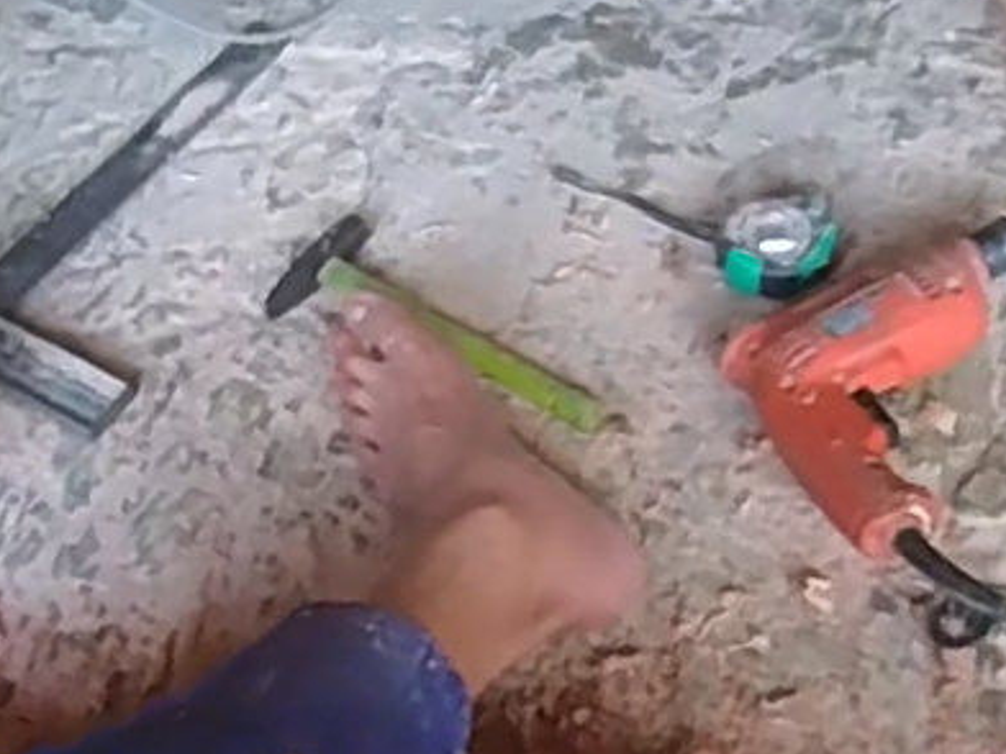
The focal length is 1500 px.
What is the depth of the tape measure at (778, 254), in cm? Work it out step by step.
Edges: (716, 247), (839, 247)
Actual size ≈ 7.8 cm
Size in the image = 839 - 716 = 123 px
Depth = focal length · actual size / size in the image = 1500 · 7.8 / 123 = 95.1 cm
